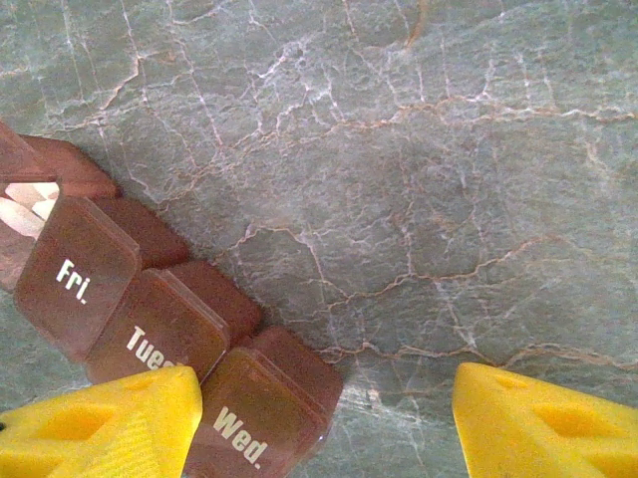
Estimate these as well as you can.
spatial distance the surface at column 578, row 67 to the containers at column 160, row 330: 11.1 cm.
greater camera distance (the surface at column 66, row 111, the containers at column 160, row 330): The surface at column 66, row 111.
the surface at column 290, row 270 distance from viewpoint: 10.6 cm.
